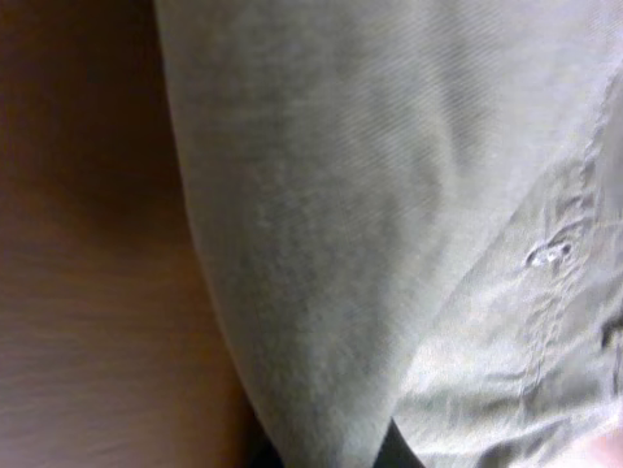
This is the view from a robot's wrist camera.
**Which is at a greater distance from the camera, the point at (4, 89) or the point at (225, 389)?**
the point at (225, 389)

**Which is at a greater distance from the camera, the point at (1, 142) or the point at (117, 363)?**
the point at (117, 363)

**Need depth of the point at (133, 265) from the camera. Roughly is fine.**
10cm

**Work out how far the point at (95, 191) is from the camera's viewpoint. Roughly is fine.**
10cm

